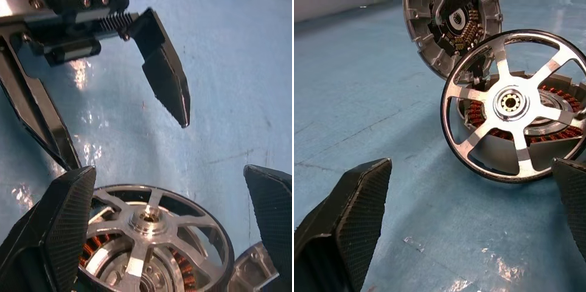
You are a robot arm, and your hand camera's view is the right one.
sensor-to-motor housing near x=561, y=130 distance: 12.5 cm
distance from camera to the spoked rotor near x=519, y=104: 12.4 cm
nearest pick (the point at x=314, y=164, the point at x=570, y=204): the point at x=570, y=204
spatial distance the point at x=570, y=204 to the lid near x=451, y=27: 14.1 cm
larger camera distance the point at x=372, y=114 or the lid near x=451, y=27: the point at x=372, y=114
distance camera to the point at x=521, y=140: 12.1 cm
